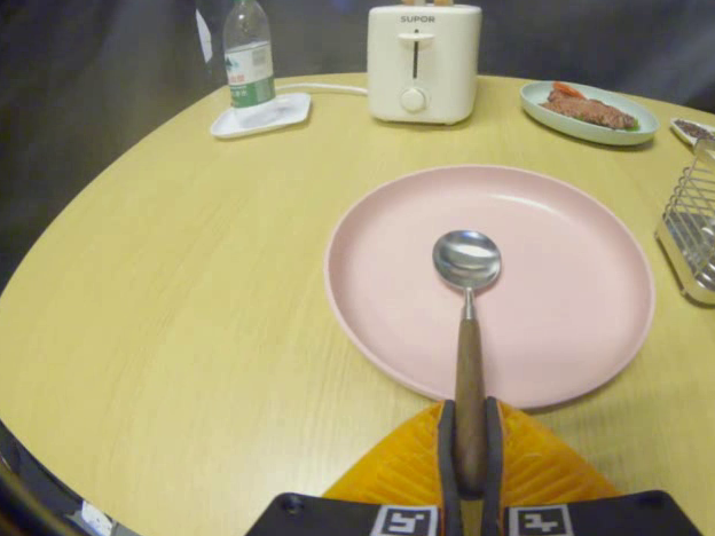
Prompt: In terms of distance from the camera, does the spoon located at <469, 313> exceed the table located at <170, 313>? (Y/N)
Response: N.

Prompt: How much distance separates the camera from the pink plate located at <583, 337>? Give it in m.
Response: 0.184 m.

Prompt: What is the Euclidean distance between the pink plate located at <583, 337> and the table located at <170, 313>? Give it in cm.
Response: 28.3 cm.

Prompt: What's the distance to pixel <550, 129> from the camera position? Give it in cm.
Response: 39.9 cm.

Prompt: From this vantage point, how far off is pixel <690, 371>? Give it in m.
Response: 0.153 m.

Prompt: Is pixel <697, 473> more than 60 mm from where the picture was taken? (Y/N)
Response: Y.

